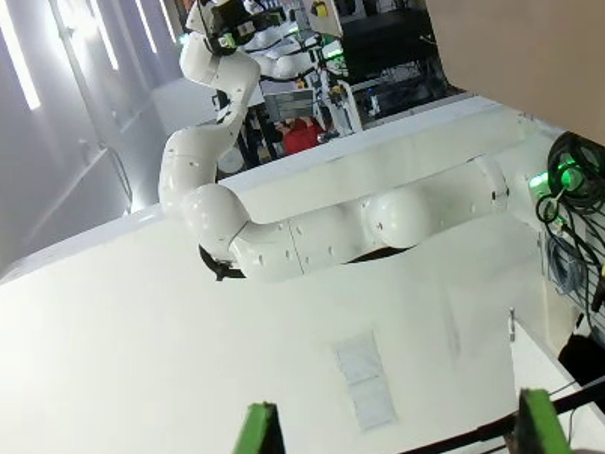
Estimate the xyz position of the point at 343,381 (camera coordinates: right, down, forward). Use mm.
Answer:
(168, 655, 2251)

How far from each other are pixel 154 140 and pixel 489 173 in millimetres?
4338

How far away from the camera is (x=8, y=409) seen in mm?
2160

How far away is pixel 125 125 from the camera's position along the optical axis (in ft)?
14.001

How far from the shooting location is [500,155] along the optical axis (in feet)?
3.103

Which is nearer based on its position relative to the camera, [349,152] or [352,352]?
[349,152]

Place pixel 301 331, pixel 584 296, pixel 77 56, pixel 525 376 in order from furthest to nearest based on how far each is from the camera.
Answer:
pixel 77 56 → pixel 301 331 → pixel 525 376 → pixel 584 296

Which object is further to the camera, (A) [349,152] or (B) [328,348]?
(B) [328,348]

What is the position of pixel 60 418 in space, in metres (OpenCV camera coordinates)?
(-1.111, 0.844, 2.199)

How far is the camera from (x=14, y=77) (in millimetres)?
2722

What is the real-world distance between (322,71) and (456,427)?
194.5 cm

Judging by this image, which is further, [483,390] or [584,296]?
[483,390]

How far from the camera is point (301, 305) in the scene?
6.886 ft

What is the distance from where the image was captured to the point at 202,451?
7.611 ft

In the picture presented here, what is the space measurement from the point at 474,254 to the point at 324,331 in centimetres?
67.5

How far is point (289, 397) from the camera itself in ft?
7.398

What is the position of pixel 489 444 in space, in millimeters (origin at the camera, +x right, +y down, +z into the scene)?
(923, 1096, 2474)

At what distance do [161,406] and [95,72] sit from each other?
2.757 m

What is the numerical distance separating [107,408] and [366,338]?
3.826 feet

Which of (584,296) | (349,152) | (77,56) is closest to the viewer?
(584,296)

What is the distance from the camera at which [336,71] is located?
108.47 inches

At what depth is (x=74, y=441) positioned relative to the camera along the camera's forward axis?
88.37 inches

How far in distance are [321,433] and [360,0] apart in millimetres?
2737
